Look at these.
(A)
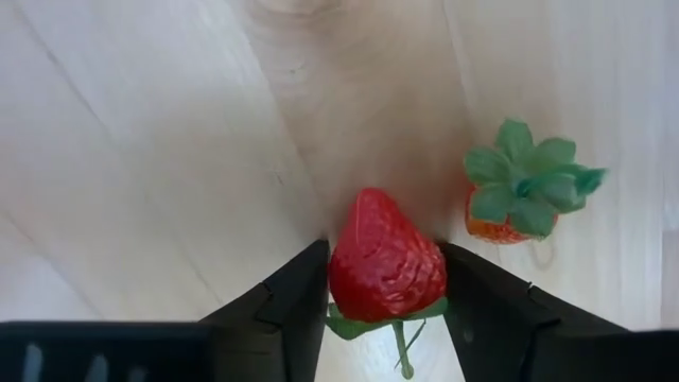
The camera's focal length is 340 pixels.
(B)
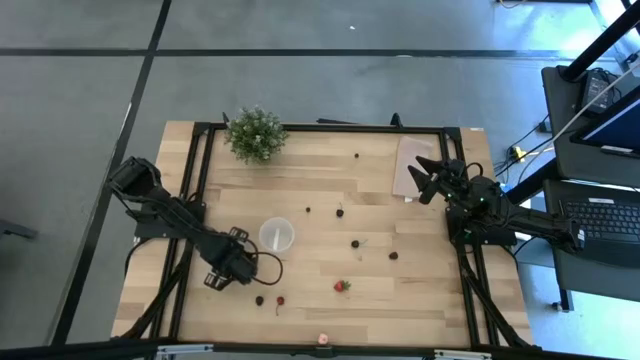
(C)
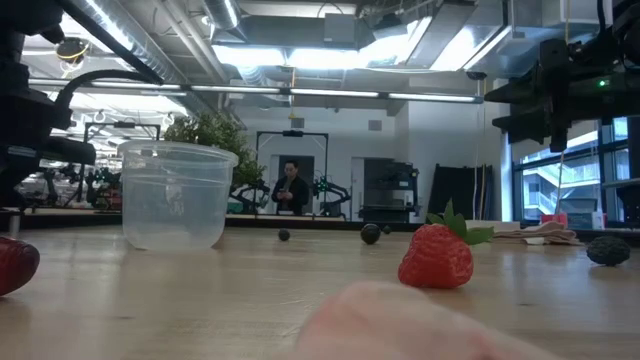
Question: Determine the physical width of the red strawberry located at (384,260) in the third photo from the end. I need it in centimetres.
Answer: 2.8cm

